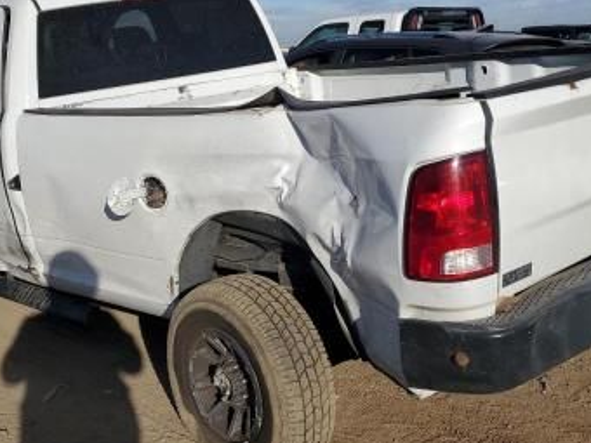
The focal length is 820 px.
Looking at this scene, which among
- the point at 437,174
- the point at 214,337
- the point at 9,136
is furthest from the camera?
the point at 9,136

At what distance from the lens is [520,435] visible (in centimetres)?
363

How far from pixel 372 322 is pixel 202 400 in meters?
1.05

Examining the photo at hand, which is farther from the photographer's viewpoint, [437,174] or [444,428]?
[444,428]

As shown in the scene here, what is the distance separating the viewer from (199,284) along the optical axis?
3.63 m

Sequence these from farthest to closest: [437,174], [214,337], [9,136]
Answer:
[9,136], [214,337], [437,174]

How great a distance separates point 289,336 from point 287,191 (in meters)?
0.56

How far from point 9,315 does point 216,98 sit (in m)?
2.17

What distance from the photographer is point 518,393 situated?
4016mm

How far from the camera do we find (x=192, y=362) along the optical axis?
11.6 feet

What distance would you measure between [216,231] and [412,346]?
1.13m

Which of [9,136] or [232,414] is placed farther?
[9,136]

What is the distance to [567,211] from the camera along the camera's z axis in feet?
9.43

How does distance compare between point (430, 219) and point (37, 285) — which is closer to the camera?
point (430, 219)

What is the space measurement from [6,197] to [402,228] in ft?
8.43

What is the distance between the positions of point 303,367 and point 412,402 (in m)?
1.10

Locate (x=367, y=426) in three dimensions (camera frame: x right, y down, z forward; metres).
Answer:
(0.34, 0.96, 3.82)

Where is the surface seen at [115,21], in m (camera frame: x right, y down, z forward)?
(-1.01, -1.12, 4.66)

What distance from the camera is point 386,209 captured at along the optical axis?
2661 millimetres

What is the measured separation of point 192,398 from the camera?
359 centimetres

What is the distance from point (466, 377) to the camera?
2660 millimetres

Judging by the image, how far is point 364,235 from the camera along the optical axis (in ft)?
9.06

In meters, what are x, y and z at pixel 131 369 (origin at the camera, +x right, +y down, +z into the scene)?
(-0.91, 0.82, 4.56)
